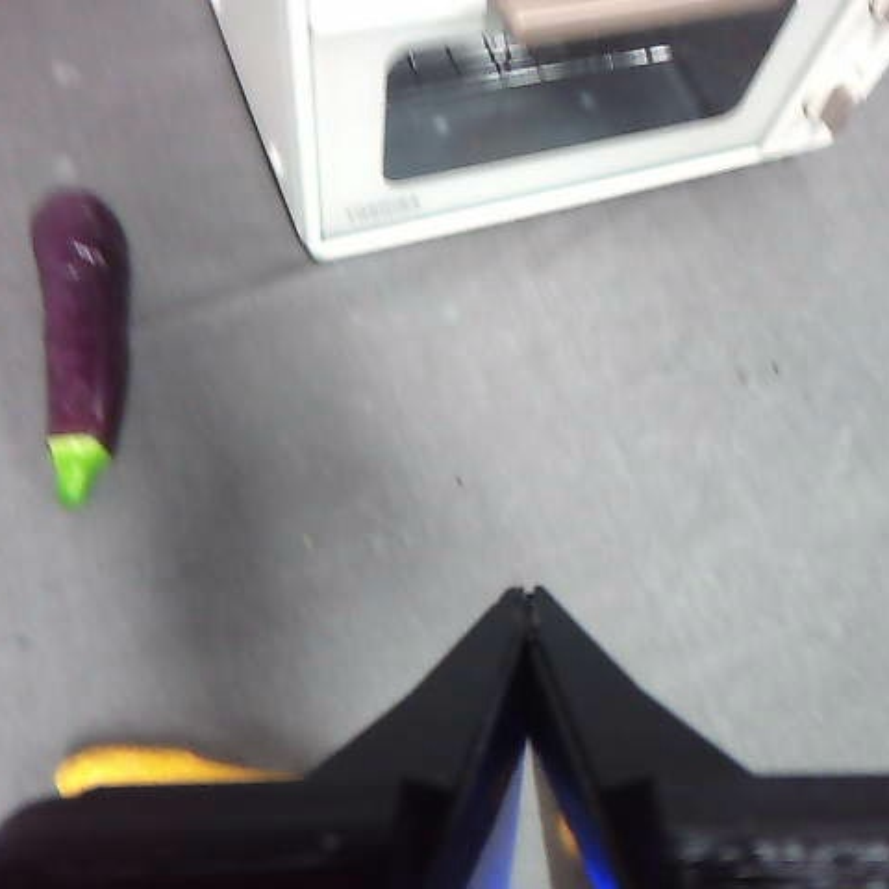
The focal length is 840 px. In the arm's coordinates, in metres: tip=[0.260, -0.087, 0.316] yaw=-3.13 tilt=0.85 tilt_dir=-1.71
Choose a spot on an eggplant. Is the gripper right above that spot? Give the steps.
Eggplant: at (82, 332)
Going straight down, the gripper lands at: (426, 811)
Error right in the image ≈ -0.184 m
Error up in the image ≈ 0.218 m
Image right, in the arm's axes = (cos(yaw), sin(yaw)) = (cos(-3.13), sin(-3.13)) = (-1.000, -0.012)
Image up, in the arm's axes = (-sin(yaw), cos(yaw)) = (0.012, -1.000)
Move = error right × image right + error up × image up = -0.184 × (-1.000, -0.012) + 0.218 × (0.012, -1.000) = (0.187, -0.216) m
Target = tip + move = (0.260, -0.087) + (0.187, -0.216) = (0.447, -0.303) m
Distance to move = √(0.187² + (-0.216)²) = 0.286 m
Lined up (within 0.02 m)? 0.286 ≥ 0.02, so no
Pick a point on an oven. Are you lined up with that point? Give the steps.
Oven: at (550, 112)
Going straight down, the gripper lands at: (426, 811)
Error right in the image ≈ 0.049 m
Error up in the image ≈ 0.353 m
Image right, in the arm's axes = (cos(yaw), sin(yaw)) = (cos(-3.13), sin(-3.13)) = (-1.000, -0.012)
Image up, in the arm's axes = (-sin(yaw), cos(yaw)) = (0.012, -1.000)
Move = error right × image right + error up × image up = 0.049 × (-1.000, -0.012) + 0.353 × (0.012, -1.000) = (-0.045, -0.354) m
Target = tip + move = (0.260, -0.087) + (-0.045, -0.354) = (0.215, -0.441) m
Distance to move = √((-0.045)² + (-0.354)²) = 0.357 m
Lined up (within 0.02 m)? 0.357 ≥ 0.02, so no
